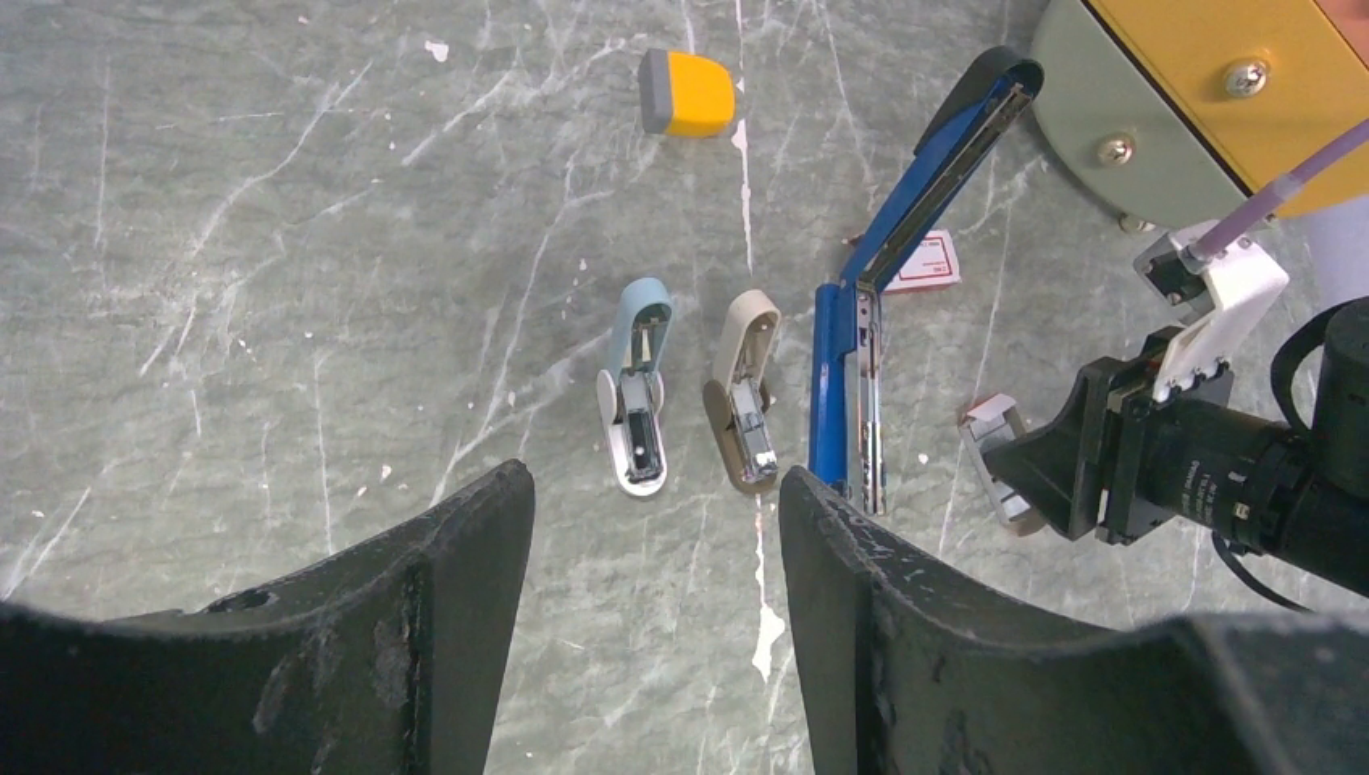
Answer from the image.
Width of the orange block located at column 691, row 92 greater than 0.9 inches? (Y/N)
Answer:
Y
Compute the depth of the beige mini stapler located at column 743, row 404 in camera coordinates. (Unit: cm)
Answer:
I'd say 37.2 centimeters.
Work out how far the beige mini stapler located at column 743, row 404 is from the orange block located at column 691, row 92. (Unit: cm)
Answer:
roughly 18.0 centimeters
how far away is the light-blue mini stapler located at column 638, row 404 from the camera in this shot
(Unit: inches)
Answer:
I'd estimate 13.8 inches.
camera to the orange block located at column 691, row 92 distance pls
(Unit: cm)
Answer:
Around 39.5 centimeters.
